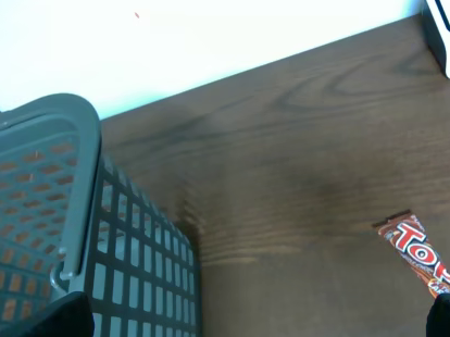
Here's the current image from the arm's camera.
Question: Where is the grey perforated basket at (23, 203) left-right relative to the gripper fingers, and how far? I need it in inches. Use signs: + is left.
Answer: 11

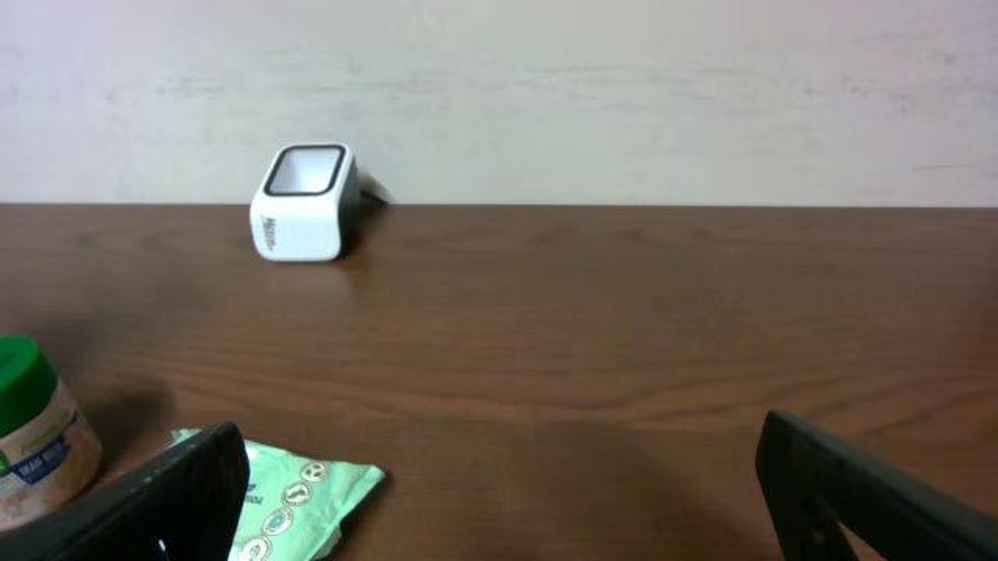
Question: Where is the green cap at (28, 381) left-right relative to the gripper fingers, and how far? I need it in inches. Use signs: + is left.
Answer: 9

